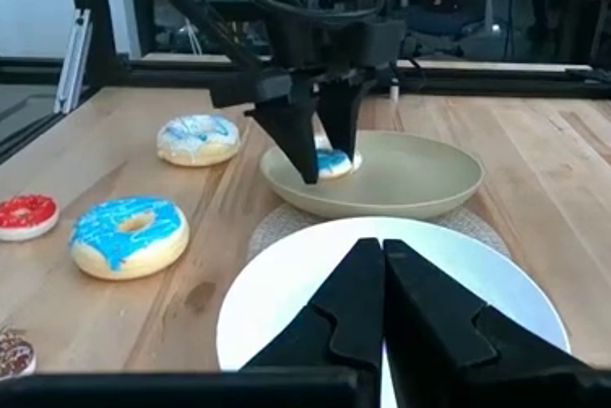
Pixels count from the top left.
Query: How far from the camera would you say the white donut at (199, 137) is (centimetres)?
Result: approx. 53.1 centimetres
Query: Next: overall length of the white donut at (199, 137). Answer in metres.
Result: approx. 0.081 metres
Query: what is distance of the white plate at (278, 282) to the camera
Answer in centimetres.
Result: approx. 33.4 centimetres
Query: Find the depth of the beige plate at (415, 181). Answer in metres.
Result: approx. 0.491 metres
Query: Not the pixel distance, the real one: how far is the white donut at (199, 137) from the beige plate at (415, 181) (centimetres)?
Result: approx. 21.8 centimetres
